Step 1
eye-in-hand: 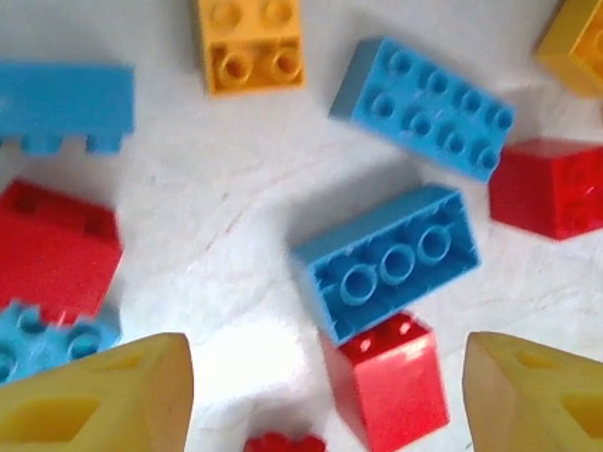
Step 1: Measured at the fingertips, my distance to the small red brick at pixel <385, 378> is 107 mm.
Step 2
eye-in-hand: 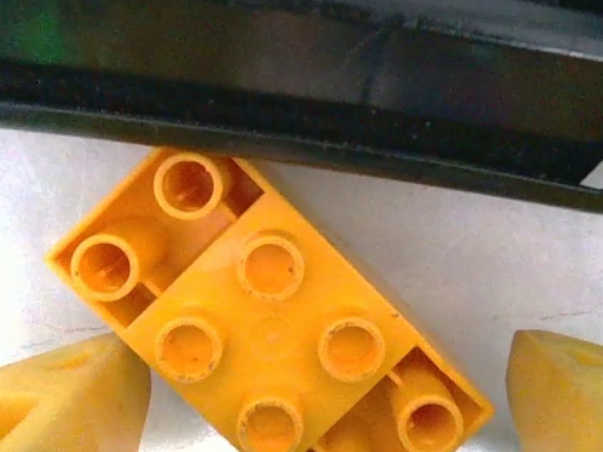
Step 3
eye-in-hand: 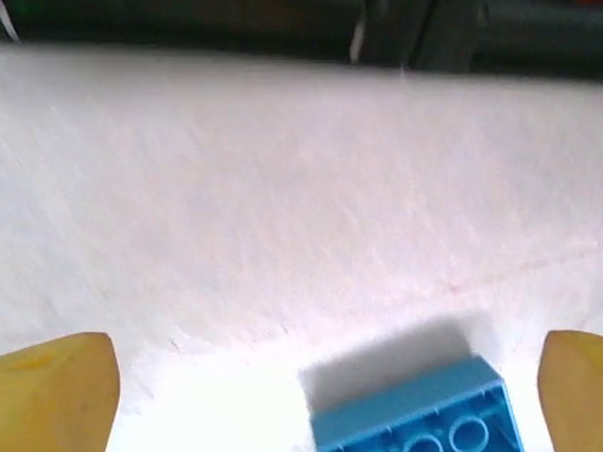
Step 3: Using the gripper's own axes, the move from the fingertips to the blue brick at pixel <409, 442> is 27 mm right, 89 mm down and 50 mm forward.
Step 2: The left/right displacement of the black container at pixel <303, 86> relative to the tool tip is 3 mm left.
